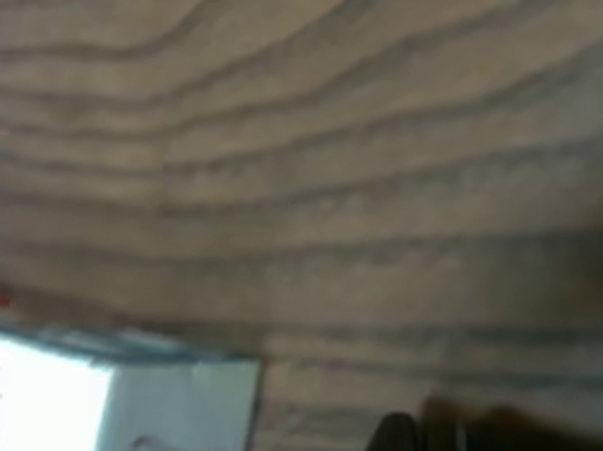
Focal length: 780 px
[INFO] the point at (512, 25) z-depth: 106 mm
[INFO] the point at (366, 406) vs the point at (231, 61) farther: the point at (231, 61)
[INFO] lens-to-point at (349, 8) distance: 123 mm
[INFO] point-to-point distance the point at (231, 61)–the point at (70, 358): 58 mm
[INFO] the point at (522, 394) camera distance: 98 mm
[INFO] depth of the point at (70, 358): 101 mm
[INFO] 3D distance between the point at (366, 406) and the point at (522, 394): 23 mm
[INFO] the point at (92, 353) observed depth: 106 mm
